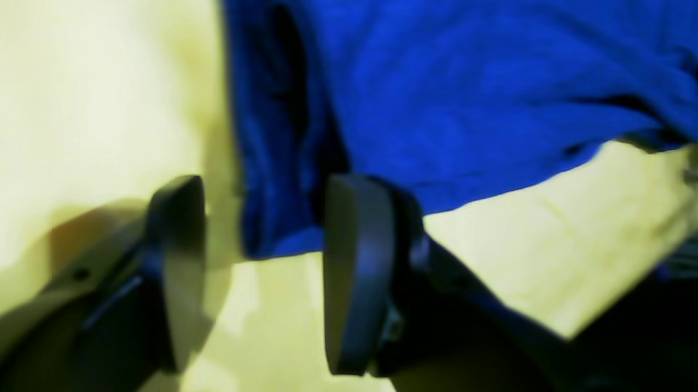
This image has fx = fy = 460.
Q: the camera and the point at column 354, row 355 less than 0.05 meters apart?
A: nope
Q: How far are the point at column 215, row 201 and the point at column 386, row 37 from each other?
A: 0.082 meters
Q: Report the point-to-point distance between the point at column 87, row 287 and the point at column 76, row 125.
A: 0.054 meters
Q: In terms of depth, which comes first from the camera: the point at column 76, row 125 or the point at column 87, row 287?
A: the point at column 87, row 287
